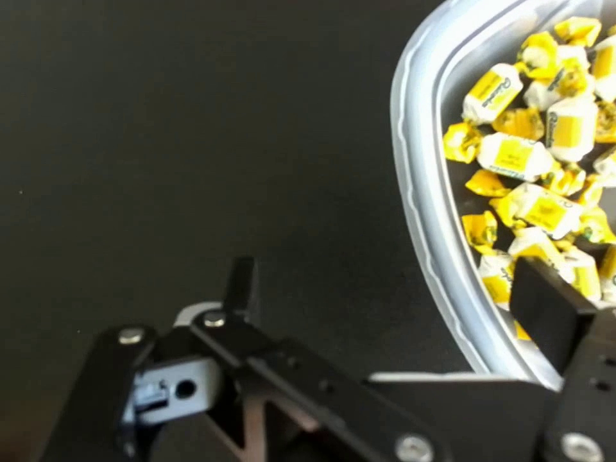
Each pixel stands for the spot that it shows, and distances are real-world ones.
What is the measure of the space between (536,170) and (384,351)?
0.319 ft

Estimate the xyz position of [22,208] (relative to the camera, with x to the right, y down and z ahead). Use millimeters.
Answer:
(-141, -11, 230)

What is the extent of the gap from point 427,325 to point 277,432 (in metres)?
0.122

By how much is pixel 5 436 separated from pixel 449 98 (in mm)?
267

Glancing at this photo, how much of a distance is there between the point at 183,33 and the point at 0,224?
0.428 feet

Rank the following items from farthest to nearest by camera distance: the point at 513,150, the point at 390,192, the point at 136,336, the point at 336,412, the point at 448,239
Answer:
the point at 390,192, the point at 513,150, the point at 448,239, the point at 136,336, the point at 336,412

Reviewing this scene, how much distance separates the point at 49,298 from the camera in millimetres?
230

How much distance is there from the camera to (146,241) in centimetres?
22.2

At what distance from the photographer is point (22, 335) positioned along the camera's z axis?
0.761ft

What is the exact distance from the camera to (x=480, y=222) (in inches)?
7.55

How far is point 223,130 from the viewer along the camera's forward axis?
0.710ft

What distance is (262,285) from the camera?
21.6 cm

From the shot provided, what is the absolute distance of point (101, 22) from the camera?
0.223m

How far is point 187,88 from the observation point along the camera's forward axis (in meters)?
0.218

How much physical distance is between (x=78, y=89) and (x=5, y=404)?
0.162m

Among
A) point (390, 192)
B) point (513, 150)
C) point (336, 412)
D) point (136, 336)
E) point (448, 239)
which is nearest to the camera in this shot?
point (336, 412)

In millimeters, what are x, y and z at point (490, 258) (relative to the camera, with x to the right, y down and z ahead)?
(73, 11, 190)

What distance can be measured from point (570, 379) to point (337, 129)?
0.146 metres

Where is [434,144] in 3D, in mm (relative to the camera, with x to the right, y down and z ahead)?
(42, -29, 158)

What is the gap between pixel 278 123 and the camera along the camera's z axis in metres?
0.213

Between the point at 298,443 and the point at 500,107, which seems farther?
the point at 500,107

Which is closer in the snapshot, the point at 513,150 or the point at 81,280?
the point at 513,150

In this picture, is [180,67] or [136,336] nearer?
[136,336]
